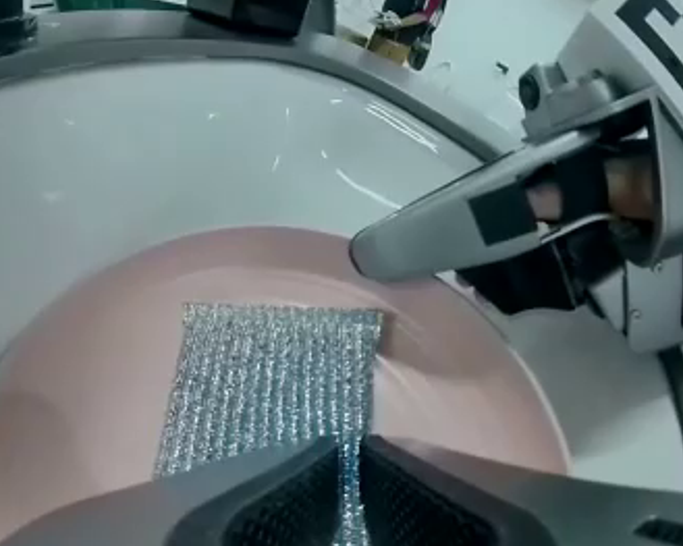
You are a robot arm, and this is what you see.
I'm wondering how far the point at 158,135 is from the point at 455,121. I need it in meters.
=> 0.187m
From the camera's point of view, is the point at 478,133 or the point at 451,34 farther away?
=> The point at 451,34
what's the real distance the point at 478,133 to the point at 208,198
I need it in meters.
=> 0.187m
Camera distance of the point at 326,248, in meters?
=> 0.149m
